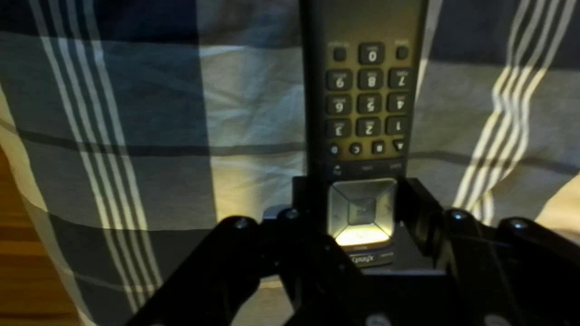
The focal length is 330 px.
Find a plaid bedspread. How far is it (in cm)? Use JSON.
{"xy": [152, 88], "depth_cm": 22.0}
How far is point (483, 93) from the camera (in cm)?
23.9
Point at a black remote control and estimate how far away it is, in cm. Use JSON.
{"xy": [361, 34], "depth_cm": 12.8}
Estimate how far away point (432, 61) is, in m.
0.226
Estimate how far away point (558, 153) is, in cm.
26.7
